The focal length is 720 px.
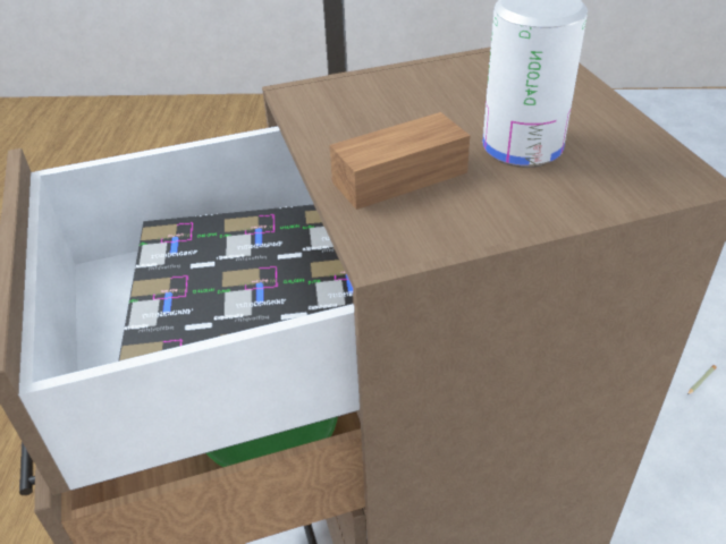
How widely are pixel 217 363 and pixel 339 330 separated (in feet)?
0.294

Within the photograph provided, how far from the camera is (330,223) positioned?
0.533 metres

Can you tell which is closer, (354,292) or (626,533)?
(354,292)

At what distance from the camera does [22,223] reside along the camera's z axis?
1.921 feet

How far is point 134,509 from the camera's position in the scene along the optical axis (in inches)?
22.78

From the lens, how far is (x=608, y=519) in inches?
33.06

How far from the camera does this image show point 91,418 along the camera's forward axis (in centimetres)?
50.0

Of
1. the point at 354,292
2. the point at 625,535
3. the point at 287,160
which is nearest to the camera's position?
the point at 354,292

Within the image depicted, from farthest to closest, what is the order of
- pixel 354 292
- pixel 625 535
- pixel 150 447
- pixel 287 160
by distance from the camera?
pixel 625 535, pixel 287 160, pixel 150 447, pixel 354 292

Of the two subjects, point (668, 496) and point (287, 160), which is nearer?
point (287, 160)

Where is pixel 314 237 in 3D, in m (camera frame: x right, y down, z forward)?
(-0.045, -0.032, 0.672)

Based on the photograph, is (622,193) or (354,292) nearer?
(354,292)

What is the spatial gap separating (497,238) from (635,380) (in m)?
0.248

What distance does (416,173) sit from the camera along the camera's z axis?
0.552 meters

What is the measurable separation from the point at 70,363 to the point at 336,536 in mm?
444

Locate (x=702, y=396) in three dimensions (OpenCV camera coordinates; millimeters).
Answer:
(542, 198, 1150)

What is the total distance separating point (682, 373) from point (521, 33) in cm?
86.3

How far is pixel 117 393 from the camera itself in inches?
19.41

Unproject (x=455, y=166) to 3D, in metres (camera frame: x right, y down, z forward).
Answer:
(0.073, -0.083, 0.566)

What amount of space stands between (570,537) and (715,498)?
1.019ft

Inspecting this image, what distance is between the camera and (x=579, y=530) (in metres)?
0.834

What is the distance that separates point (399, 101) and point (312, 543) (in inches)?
21.78

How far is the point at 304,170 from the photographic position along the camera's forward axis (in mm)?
588
